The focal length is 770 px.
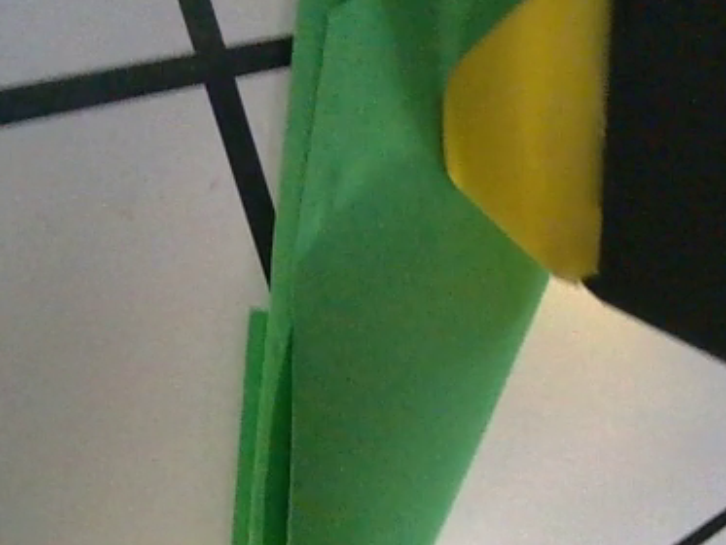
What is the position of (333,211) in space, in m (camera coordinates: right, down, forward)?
(-0.004, -0.008, 0.105)

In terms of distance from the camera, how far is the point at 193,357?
0.317 feet

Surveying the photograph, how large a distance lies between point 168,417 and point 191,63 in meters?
0.043

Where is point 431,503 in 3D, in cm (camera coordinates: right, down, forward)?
(1.0, 3.5, 11.2)

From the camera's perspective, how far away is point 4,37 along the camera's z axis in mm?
88

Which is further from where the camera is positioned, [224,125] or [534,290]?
[534,290]

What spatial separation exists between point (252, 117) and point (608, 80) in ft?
0.146

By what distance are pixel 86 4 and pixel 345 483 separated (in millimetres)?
67

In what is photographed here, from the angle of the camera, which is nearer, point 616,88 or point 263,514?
point 616,88

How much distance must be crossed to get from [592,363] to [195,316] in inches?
2.65

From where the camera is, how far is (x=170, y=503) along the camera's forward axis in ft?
0.312

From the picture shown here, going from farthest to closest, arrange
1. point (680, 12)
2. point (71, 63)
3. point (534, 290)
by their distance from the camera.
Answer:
point (534, 290), point (71, 63), point (680, 12)

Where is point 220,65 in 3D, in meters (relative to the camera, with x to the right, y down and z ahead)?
(-0.017, -0.025, 0.098)

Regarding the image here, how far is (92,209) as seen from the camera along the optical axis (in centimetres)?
9.1

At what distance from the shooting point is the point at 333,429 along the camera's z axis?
10.5 cm

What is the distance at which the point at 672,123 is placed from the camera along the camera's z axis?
73 millimetres

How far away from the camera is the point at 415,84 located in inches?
4.31

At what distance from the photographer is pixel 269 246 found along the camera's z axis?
0.332ft

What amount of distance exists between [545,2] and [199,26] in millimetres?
42

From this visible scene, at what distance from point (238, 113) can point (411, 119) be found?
24 millimetres

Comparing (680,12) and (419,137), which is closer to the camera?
(680,12)

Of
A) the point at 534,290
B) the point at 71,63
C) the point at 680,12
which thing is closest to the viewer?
the point at 680,12

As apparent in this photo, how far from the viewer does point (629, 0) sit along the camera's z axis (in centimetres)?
7.4
